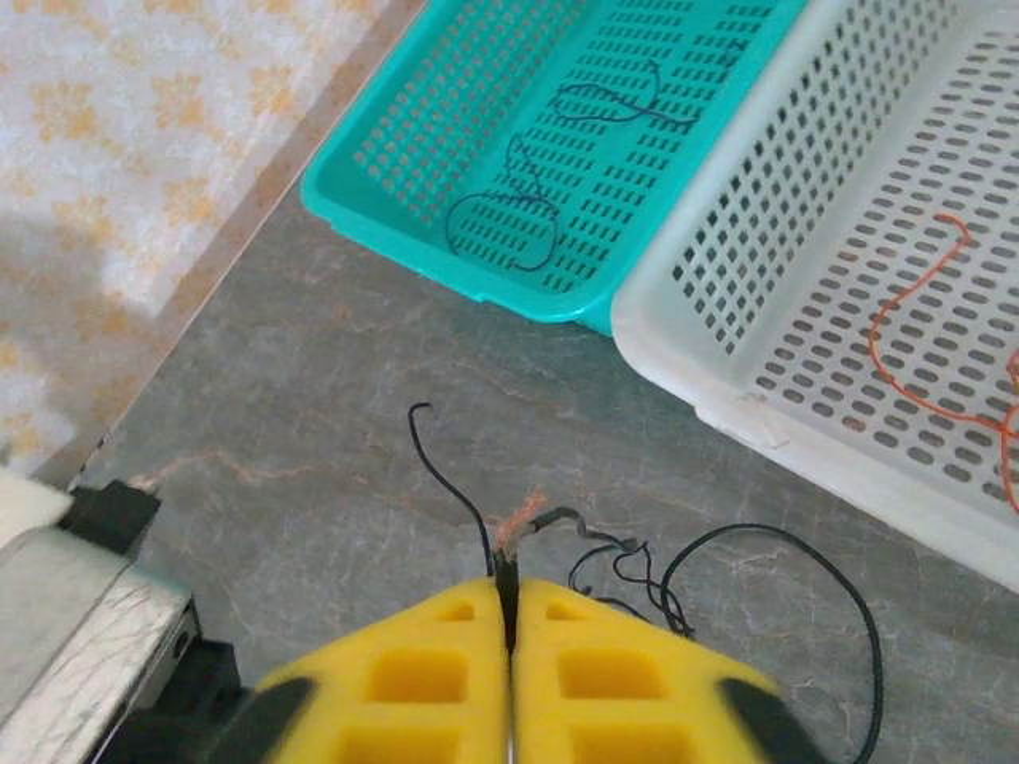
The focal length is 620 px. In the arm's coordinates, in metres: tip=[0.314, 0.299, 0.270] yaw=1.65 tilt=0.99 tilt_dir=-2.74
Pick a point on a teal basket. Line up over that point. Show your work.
Teal basket: pixel (515, 155)
Spot straight below the gripper: (743, 662)
Gap right in the image ≈ -0.113 m
Gap up in the image ≈ 0.363 m
Image right, in the arm's axes = (cos(yaw), sin(yaw)) = (cos(1.65), sin(1.65)) = (-0.079, 0.997)
Image up, in the arm's axes = (-sin(yaw), cos(yaw)) = (-0.997, -0.079)
Move = gap right * image right + gap up * image up = -0.113 * (-0.079, 0.997) + 0.363 * (-0.997, -0.079) = (-0.353, -0.141) m
Goal = tip + move = (0.314, 0.299) + (-0.353, -0.141) = (-0.039, 0.158) m
Distance to move = sqrt((-0.353)^2 + (-0.141)^2) = 0.380 m
Lined up to begin with (within 0.02 m)? 0.380 >= 0.02, so no
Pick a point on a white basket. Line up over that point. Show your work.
White basket: pixel (879, 123)
Spot straight below the gripper: (743, 662)
Gap right in the image ≈ 0.121 m
Gap up in the image ≈ 0.274 m
Image right, in the arm's axes = (cos(yaw), sin(yaw)) = (cos(1.65), sin(1.65)) = (-0.079, 0.997)
Image up, in the arm's axes = (-sin(yaw), cos(yaw)) = (-0.997, -0.079)
Move = gap right * image right + gap up * image up = 0.121 * (-0.079, 0.997) + 0.274 * (-0.997, -0.079) = (-0.283, 0.099) m
Goal = tip + move = (0.314, 0.299) + (-0.283, 0.099) = (0.031, 0.398) m
Distance to move = sqrt((-0.283)^2 + 0.099^2) = 0.300 m
Lined up to begin with (within 0.02 m)? 0.300 >= 0.02, so no
